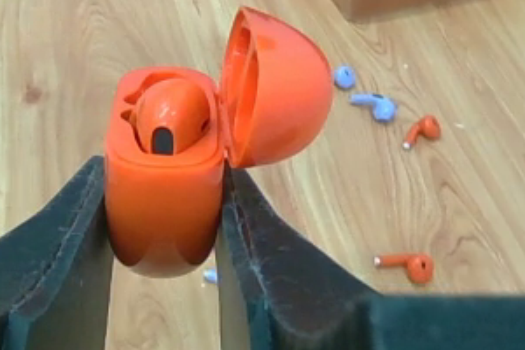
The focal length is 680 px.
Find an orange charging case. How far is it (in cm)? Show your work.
Position in the image: (268, 107)
Edges: (109, 229), (292, 26)
Apparent size = √((292 - 109)² + (229 - 26)²) = 273 px
Physical size ≈ 4.7 cm
Distance = focal length · physical size / apparent size = 680 · 4.7 / 273 = 11.7 cm
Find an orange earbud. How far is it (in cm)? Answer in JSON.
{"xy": [417, 265], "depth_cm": 39.3}
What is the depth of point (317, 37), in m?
0.538
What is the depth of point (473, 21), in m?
0.563
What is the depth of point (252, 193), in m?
0.124
